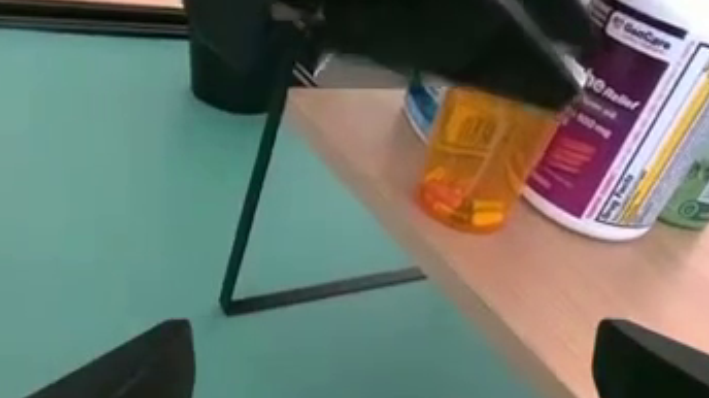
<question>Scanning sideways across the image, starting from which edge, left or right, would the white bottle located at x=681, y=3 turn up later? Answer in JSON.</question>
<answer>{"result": "left"}</answer>
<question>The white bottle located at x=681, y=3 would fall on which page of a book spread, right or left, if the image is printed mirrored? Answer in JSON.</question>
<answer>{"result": "left"}</answer>
